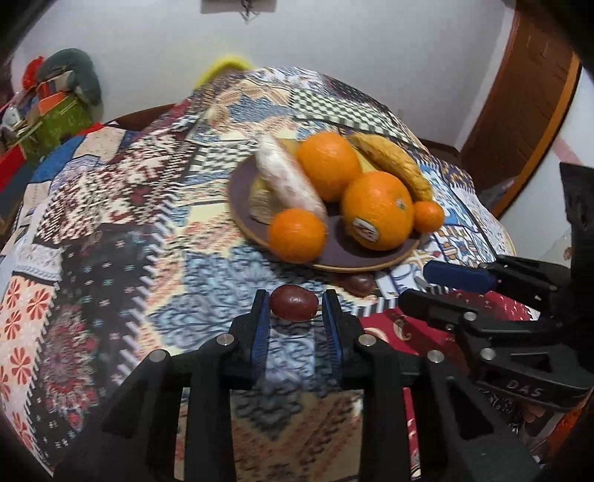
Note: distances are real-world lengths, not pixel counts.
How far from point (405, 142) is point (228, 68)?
1182 millimetres

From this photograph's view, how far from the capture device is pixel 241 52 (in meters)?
0.948

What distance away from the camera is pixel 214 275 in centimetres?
15.2

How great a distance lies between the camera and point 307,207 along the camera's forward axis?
0.516 ft

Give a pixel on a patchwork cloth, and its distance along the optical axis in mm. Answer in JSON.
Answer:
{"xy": [110, 222], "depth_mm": 150}

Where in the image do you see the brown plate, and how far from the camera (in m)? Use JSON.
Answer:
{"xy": [336, 264], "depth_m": 0.156}

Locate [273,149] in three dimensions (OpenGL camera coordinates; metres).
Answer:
(-0.018, 0.068, -0.163)

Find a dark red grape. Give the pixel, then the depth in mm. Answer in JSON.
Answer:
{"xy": [293, 302], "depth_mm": 114}

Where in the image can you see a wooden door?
(527, 96)

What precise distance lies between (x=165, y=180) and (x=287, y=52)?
130.1 centimetres

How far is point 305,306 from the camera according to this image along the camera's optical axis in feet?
0.379

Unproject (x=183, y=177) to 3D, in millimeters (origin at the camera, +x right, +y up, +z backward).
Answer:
(-128, 69, -227)

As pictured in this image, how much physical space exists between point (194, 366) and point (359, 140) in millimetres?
242

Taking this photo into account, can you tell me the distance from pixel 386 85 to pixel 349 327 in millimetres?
1730

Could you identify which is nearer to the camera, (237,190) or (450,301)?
(450,301)

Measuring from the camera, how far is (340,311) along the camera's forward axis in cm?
9.9

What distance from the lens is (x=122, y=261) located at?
0.139 meters

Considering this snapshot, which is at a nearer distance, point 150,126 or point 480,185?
point 150,126

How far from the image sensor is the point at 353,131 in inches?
14.14

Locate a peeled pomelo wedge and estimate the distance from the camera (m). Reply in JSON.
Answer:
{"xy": [287, 181], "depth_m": 0.154}

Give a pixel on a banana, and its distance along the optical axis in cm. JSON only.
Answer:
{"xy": [391, 163], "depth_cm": 19.3}

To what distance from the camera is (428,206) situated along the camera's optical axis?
171 mm

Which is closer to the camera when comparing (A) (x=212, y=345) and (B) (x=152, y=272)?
(A) (x=212, y=345)
